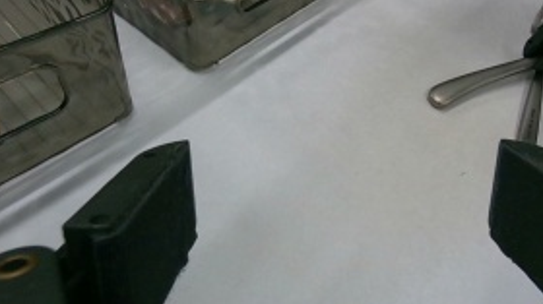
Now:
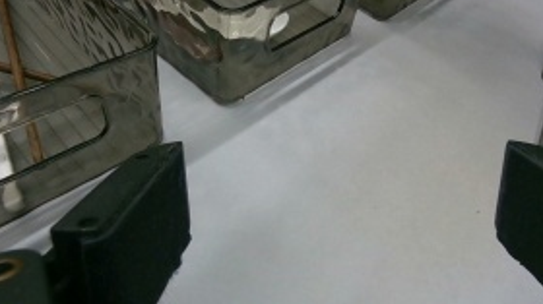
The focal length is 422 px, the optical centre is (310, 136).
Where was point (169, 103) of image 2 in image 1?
[138, 71]
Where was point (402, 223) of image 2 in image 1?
[385, 187]
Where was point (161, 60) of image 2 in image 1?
[128, 26]
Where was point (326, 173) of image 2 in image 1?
[306, 138]
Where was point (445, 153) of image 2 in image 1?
[429, 114]
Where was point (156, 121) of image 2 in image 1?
[122, 90]
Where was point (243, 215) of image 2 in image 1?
[219, 186]
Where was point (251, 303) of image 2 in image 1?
[228, 274]
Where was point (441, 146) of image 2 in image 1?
[425, 106]
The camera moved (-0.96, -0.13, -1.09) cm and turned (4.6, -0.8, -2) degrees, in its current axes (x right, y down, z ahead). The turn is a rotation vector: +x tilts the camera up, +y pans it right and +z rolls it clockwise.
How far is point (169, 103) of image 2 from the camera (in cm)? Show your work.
Same point in image 1: (138, 71)
Lens distortion: small
Corrected for the turn = (138, 71) rotated by (-4.6, 0.8, 2) degrees = (148, 100)
Disparity in x = 148 - 169 = -21 px
Pixels from centre = 148 - 310 = -162 px
Depth = (focal length * move right - pixels from centre * move ahead) / disparity = (422 * (-0.96) - (-162) * (-1.09)) / (-21) = (-405.12 - 176.58) / (-21) = -581.7 / (-21) = 27.7 cm
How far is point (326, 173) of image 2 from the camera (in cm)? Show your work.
Same point in image 1: (306, 138)
Lens distortion: small
Corrected for the turn = (306, 138) rotated by (-4.6, 0.8, 2) degrees = (311, 172)
Disparity in x = 311 - 326 = -15 px
Pixels from centre = 311 - 310 = 1 px
Depth = (focal length * move right - pixels from centre * move ahead) / disparity = (422 * (-0.96) - 1 * (-1.09)) / (-15) = (-405.12 - (-1.09)) / (-15) = -404.03 / (-15) = 26.9 cm
